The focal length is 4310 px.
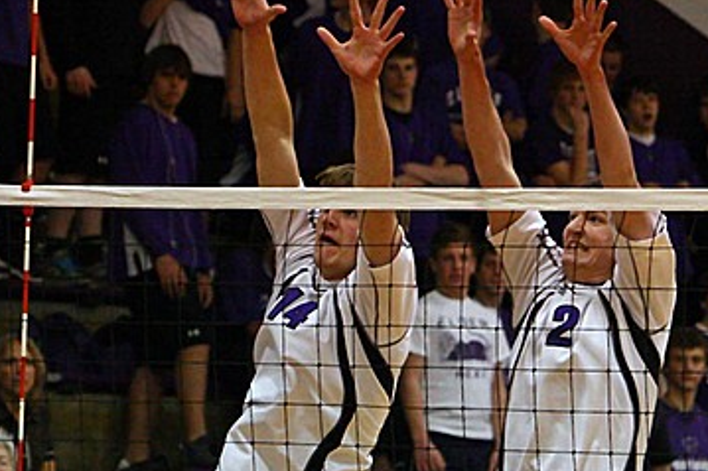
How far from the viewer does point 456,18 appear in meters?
13.6

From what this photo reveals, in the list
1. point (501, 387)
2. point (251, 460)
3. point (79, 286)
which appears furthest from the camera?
point (79, 286)

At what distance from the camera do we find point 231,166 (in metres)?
22.5

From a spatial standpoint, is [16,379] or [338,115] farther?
[338,115]

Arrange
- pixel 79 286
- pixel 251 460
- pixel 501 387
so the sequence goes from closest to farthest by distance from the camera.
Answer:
pixel 251 460
pixel 501 387
pixel 79 286

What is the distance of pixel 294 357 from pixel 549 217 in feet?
28.7

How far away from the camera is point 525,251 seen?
13.6 metres

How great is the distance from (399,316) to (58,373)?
7.96 meters

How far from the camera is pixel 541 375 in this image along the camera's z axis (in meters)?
13.1

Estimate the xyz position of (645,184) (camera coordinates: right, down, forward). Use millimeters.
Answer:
(1434, -252, 21210)

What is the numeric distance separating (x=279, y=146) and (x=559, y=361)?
4.18 feet

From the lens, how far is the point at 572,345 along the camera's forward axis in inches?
516

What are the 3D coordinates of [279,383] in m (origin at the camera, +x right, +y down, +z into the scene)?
(-0.23, 0.45, 13.08)

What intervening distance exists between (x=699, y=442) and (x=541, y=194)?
261 inches

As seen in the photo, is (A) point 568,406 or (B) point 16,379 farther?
(B) point 16,379

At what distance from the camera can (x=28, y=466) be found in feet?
61.5

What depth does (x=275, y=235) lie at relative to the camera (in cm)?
1373

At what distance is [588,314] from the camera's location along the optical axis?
43.2 ft

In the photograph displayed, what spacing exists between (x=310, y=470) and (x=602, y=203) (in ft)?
3.89

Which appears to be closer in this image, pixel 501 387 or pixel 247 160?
pixel 501 387

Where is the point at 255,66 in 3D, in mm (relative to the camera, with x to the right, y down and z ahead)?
(-314, -540, 13715)

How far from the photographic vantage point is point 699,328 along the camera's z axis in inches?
797

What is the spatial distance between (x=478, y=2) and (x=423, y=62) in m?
9.56
